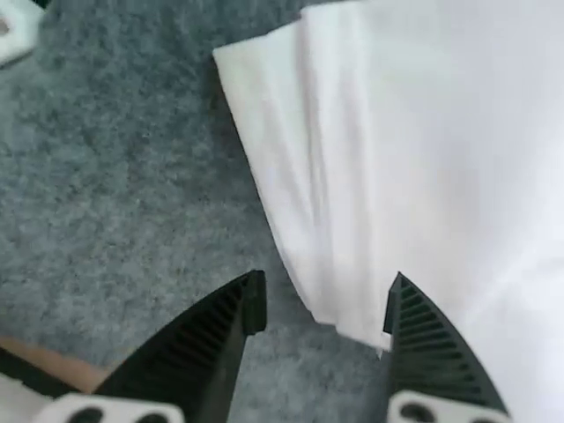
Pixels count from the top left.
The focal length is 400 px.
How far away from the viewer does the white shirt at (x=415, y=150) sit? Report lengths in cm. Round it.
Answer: 14 cm, roughly.
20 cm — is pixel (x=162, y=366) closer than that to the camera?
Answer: Yes.
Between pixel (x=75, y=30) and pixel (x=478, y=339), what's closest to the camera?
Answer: The closer one is pixel (x=75, y=30).
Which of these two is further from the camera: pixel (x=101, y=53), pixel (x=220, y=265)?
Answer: The more distant is pixel (x=220, y=265).
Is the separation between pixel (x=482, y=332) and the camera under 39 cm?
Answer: Yes.
